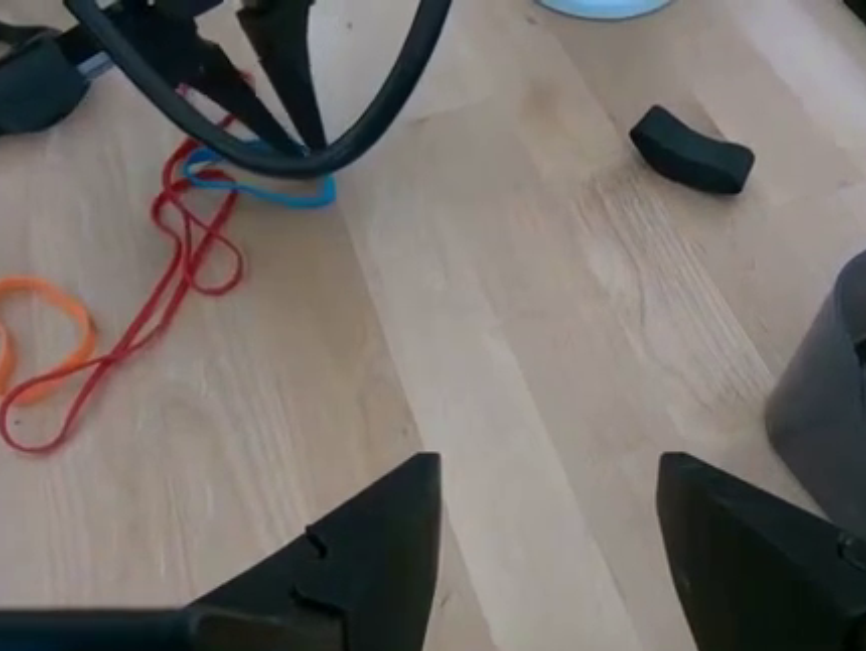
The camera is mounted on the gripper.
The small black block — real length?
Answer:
5 cm
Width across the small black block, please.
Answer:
2 cm
